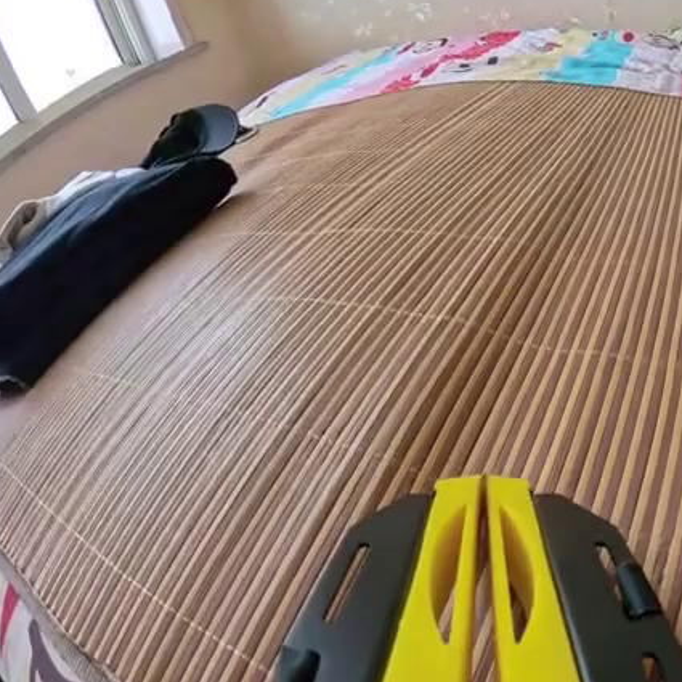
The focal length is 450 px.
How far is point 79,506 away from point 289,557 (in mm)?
154

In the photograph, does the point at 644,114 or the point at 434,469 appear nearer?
the point at 434,469

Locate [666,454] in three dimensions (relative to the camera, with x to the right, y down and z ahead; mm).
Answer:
(118, 36, 132)

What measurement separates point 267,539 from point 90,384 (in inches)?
9.61

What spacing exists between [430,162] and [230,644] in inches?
16.36

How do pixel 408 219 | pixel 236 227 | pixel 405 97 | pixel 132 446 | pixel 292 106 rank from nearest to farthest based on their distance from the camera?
pixel 132 446
pixel 408 219
pixel 236 227
pixel 405 97
pixel 292 106

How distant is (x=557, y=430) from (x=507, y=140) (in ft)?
1.204

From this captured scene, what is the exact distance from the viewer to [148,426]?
0.261 meters

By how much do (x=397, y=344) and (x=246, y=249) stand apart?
223 millimetres

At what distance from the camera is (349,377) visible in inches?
8.80

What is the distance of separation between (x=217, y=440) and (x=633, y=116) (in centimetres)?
52.8

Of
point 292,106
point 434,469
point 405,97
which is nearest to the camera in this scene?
point 434,469

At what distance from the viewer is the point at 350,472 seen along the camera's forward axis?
0.178m

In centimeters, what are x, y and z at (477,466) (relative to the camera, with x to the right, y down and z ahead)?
(5.1, 4.6, 15.9)

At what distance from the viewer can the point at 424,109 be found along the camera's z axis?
615 millimetres

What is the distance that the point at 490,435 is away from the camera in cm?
16.8

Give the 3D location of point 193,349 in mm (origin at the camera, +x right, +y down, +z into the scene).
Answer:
(-98, 1, 306)

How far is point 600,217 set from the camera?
0.271 meters

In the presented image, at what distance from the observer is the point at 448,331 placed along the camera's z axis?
0.224m

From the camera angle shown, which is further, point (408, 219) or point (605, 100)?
point (605, 100)

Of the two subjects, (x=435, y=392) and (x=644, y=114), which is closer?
(x=435, y=392)

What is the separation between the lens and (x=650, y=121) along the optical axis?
0.410 meters

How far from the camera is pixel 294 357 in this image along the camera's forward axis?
0.253m
